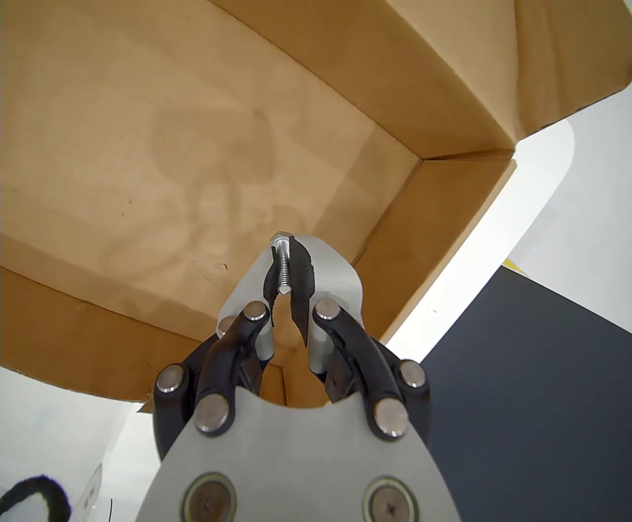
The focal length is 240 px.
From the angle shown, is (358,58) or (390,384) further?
(358,58)

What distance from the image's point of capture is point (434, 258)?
12.1 cm

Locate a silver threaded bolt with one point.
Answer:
(283, 267)

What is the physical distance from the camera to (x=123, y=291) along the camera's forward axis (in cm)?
16.4

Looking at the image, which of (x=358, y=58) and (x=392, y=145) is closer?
(x=358, y=58)

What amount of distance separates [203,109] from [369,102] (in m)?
0.095

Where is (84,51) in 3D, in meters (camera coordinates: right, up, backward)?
(-0.114, 0.107, -0.114)

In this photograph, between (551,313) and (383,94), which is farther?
(551,313)

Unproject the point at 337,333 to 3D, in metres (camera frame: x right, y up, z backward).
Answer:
(0.012, -0.027, -0.080)

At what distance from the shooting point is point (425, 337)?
9.03 inches

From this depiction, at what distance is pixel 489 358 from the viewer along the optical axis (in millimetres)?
635

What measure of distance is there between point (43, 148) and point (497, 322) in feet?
3.163

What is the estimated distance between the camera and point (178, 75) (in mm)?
126

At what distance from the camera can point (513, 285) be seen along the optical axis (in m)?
0.710

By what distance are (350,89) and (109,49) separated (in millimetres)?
130

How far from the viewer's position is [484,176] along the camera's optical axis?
0.114 meters

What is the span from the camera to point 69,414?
204mm

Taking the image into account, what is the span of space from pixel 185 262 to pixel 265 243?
5.6cm

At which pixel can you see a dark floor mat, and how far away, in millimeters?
(518, 394), 542 millimeters
